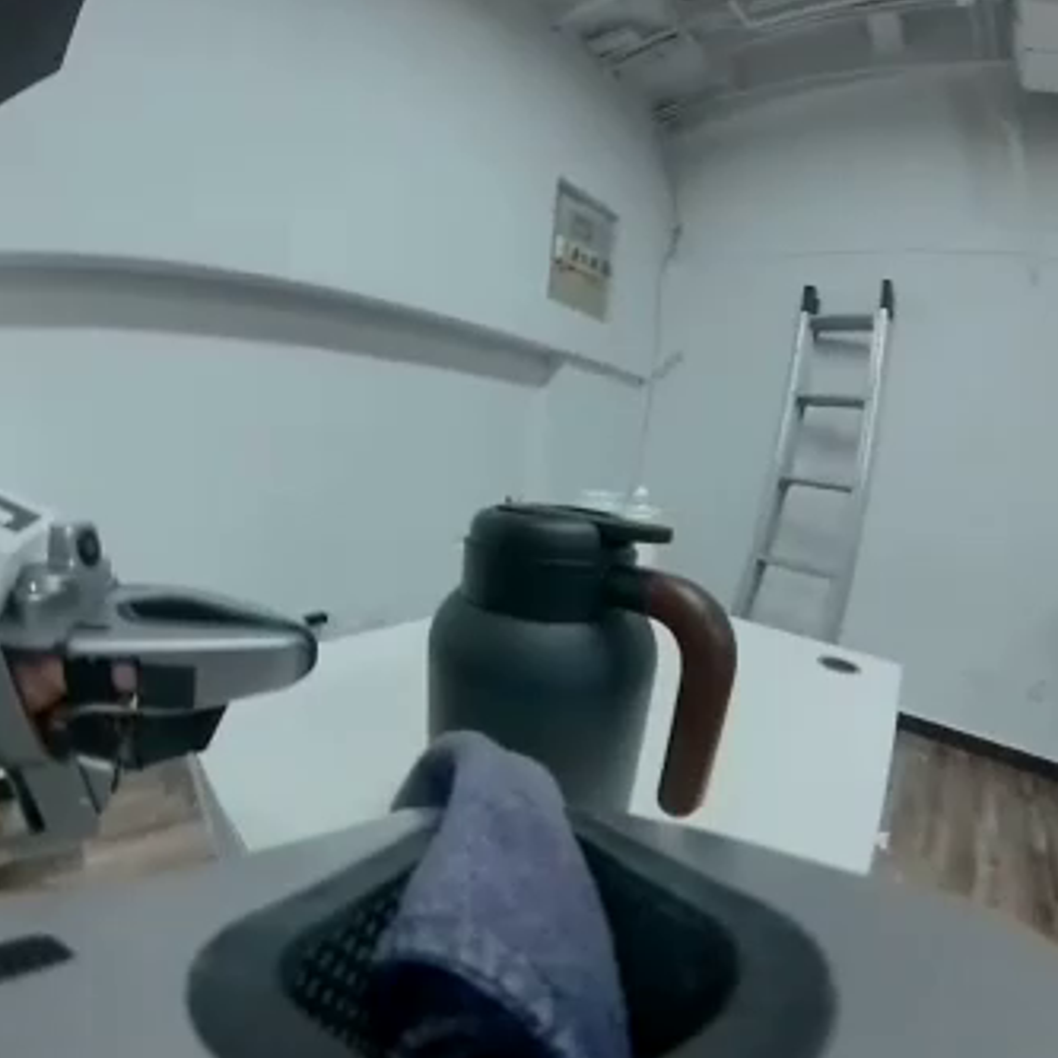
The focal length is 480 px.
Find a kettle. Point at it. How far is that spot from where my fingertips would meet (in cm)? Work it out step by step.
Where the fingertips would meet: at (484, 796), depth ≈ 10.7 cm
Kettle: at (544, 643), depth ≈ 22.0 cm
Ahead = object depth − fingertip depth = 22.0 − 10.7 = 11.3 cm
Right of the fingertips ≈ 2.1 cm
Down from the fingertips ≈ -1.9 cm
Distance = √(ahead² + right² + down²) = √(11.3² + 2.1² + (-1.9)²) = 11.6 cm
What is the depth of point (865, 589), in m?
1.913
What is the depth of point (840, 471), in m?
1.936
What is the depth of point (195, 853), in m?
1.144
